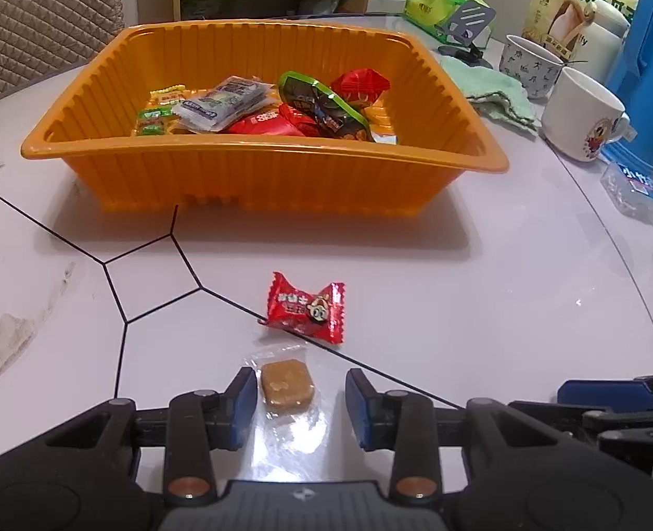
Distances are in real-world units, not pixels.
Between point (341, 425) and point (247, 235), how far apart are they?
12.2 cm

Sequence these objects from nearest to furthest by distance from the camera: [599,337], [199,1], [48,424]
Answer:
[48,424]
[599,337]
[199,1]

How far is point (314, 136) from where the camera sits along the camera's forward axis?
268 millimetres

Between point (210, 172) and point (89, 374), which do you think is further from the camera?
point (210, 172)

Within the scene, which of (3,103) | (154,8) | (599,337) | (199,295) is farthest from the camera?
(154,8)

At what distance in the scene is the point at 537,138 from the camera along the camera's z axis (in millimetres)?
378

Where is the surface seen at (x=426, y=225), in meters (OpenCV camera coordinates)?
(0.068, -0.027, 0.256)

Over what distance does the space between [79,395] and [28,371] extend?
3.6cm

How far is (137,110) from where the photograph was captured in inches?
11.13

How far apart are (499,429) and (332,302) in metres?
0.11

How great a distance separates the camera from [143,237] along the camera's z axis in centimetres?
21.5

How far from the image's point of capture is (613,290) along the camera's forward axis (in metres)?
0.25

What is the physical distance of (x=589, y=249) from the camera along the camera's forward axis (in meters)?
0.28

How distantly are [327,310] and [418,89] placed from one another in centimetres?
20.9

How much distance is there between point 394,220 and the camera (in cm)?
25.3

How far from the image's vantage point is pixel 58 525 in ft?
0.13

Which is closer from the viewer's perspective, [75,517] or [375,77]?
[75,517]

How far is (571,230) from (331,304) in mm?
237

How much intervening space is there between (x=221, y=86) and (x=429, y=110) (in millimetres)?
168

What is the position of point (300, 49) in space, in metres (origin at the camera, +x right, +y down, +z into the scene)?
(-0.021, -0.197, 0.316)

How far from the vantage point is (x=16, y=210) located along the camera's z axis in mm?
214

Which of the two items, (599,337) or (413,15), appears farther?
(413,15)

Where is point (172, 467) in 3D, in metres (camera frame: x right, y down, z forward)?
(-0.029, 0.038, 0.062)
